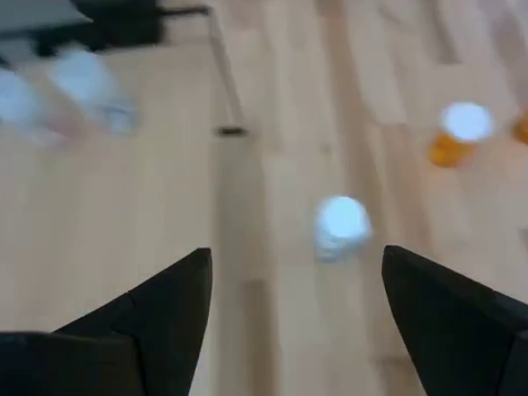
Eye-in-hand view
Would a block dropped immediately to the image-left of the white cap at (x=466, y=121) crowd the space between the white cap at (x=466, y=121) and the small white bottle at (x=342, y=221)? Yes
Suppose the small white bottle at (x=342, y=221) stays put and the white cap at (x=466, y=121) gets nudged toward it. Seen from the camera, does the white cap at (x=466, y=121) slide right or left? Left
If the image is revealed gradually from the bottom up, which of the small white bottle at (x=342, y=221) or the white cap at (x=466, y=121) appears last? The white cap
